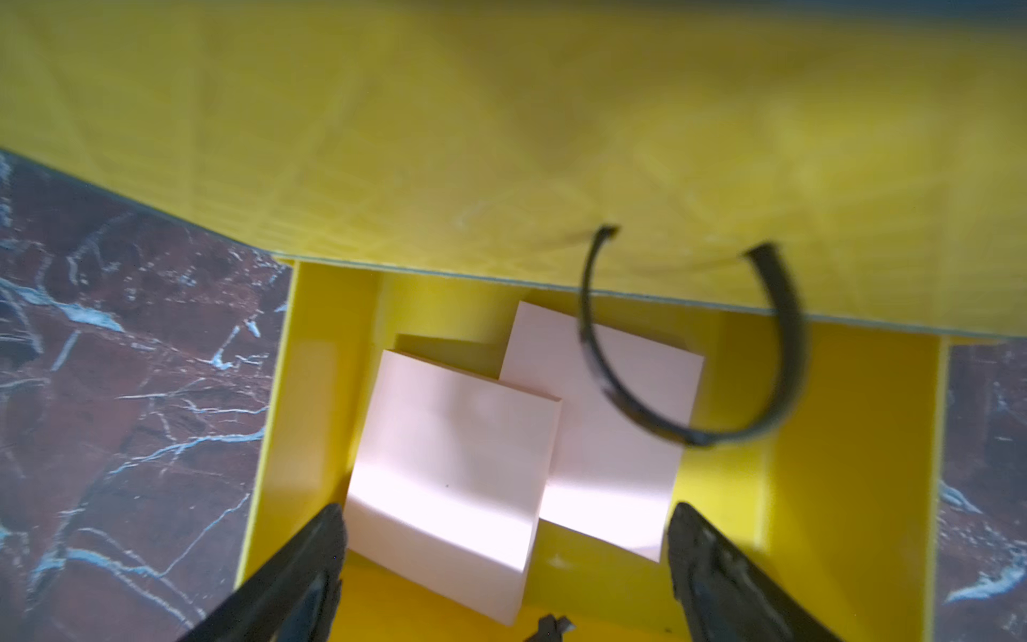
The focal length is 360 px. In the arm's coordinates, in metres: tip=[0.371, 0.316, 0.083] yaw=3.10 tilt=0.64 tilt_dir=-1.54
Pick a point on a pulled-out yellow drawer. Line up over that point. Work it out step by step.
Pulled-out yellow drawer: pixel (821, 496)
Spot straight below the gripper: (512, 479)
Offset right in the picture ≈ 0.108 m
Offset up in the picture ≈ -0.001 m
Picture right, in the arm's axes = (cos(yaw), sin(yaw)) = (cos(3.10), sin(3.10)) = (-0.999, 0.042)
Picture up, in the arm's axes = (-sin(yaw), cos(yaw)) = (-0.042, -0.999)
Move = offset right × picture right + offset up × picture up = 0.108 × (-0.999, 0.042) + (-0.001) × (-0.042, -0.999) = (-0.108, 0.006) m
New position = tip + move = (0.371, 0.316) + (-0.108, 0.006) = (0.263, 0.322) m
Distance to move = √((-0.108)² + 0.006²) = 0.108 m
Lined up to begin with (within 0.02 m)? 0.108 ≥ 0.02, so no
